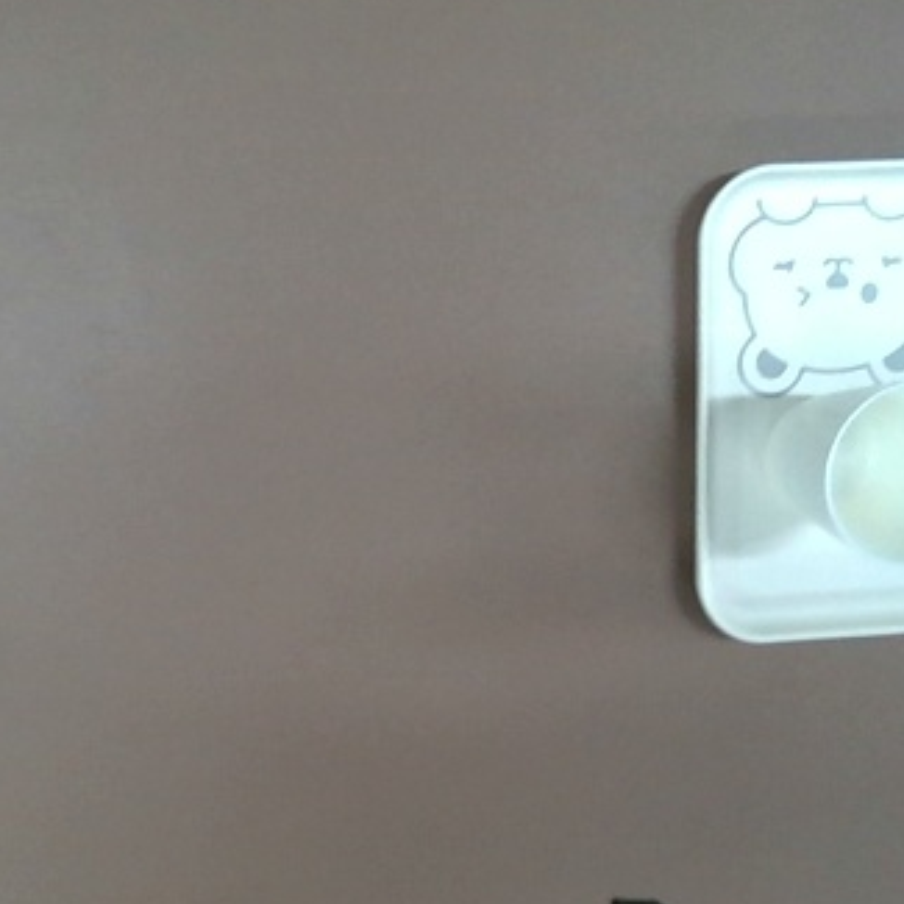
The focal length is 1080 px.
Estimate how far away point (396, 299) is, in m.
0.495
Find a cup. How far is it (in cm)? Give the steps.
Location: (899, 468)
Edges: (887, 388), (887, 560)
Apparent span = 560 - 388 = 172 px
Real span ~ 7.7 cm
Depth = focal length * real span / apparent span = 1080 * 7.7 / 172 = 48.3 cm
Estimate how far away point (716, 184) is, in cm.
49.3
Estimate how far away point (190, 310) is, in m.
0.492
